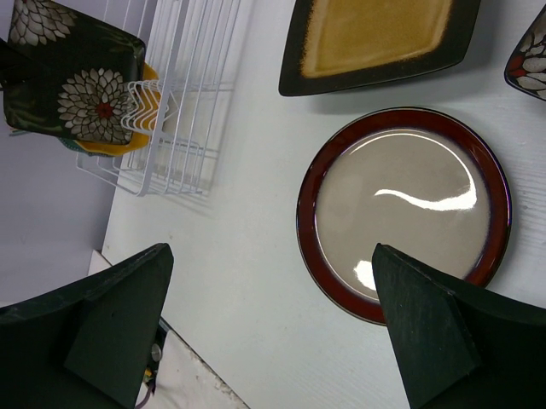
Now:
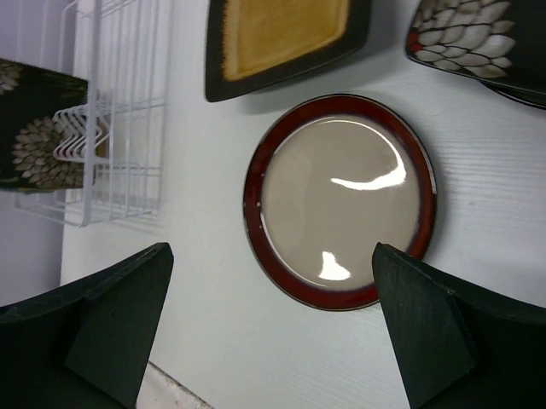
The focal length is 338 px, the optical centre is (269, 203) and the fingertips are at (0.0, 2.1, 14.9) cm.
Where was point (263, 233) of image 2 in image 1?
[314, 234]
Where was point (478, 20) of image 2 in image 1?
out of view
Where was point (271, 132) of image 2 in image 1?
[340, 135]
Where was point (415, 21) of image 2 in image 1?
[521, 44]
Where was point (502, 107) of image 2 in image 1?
out of view
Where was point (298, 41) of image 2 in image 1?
[385, 47]
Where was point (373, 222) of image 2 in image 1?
[432, 243]
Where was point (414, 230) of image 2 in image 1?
[476, 259]
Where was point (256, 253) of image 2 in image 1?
[303, 252]
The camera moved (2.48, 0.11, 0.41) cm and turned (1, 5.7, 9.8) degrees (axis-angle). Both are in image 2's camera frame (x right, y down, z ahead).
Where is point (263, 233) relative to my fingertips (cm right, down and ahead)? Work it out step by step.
Match in image 1: (314, 234)
Lens distortion: small
Without the rotation = (314, 234) rotated by (-1, -5.7, -9.8) degrees = (285, 234)
Shift in x = 285 - 263 = 22 px
Pixels from centre = 285 - 269 = 16 px
Depth = (focal length * move right - pixels from centre * move ahead) / shift = (338 * 2.48 - 16 * 0.41) / 22 = (838.24 - 6.56) / 22 = 831.68 / 22 = 37.8 cm
Right of the camera = (x - centre x) * depth / focal length = (263 - 269) * 37.8 / 338 = -0.7 cm
Down from the camera = (y - centre y) * depth / focal length = (233 - 203) * 37.8 / 338 = 3.4 cm
Offset = (right, down, depth) - fingertips = (-0.7, 3.4, 37.8) - (0.0, 2.1, 14.9) = (-0.7, 1.3, 22.9) cm
Between the fingers? no
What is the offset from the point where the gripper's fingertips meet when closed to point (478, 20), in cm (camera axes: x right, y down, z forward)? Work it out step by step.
Match in image 1: out of view, so can't triangulate
Depth by eye ≈ 23.5 cm
Right of the camera ≈ 14.7 cm
Down from the camera ≈ -13.0 cm
Offset = (right, down, depth) - fingertips = (14.7, -13.0, 23.5) - (0.0, 2.1, 14.9) = (14.7, -15.1, 8.6) cm
Between the fingers? no
